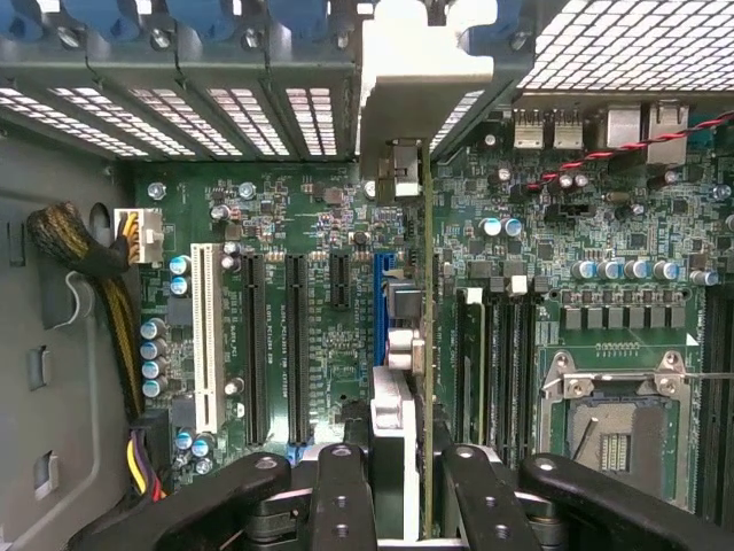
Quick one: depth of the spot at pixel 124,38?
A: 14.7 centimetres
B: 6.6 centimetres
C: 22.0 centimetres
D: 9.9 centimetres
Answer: D
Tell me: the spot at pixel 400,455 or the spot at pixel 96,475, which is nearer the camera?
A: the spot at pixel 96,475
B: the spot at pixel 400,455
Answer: B
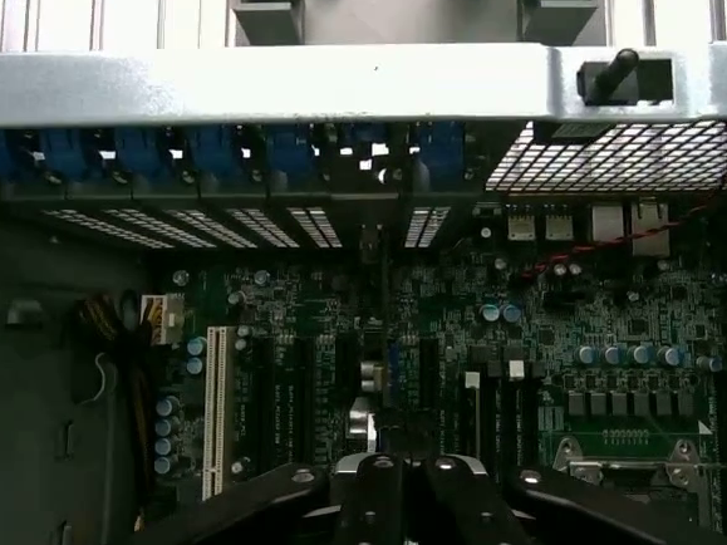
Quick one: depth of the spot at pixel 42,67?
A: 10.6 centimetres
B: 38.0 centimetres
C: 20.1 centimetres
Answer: A
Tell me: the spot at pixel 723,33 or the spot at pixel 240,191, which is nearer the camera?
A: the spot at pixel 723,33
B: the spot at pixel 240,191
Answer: B
